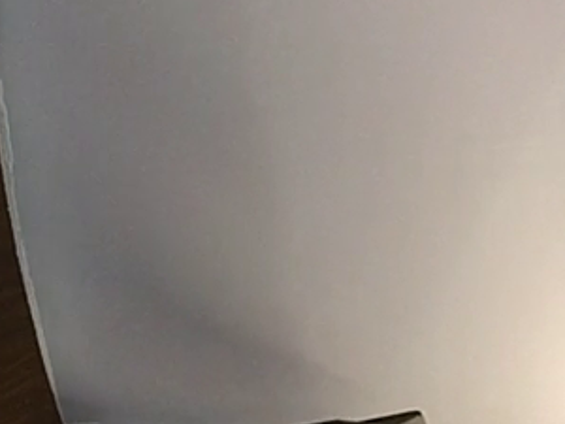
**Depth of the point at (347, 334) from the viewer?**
roughly 29.0 in

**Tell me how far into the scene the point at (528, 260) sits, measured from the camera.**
roughly 27.3 in

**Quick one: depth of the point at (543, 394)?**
roughly 27.9 in

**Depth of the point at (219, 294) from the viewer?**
roughly 29.7 in

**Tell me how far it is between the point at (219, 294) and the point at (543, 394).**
roughly 16.3 in

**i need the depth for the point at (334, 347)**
roughly 29.2 in

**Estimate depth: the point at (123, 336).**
roughly 30.7 in

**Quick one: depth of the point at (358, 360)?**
roughly 29.1 in

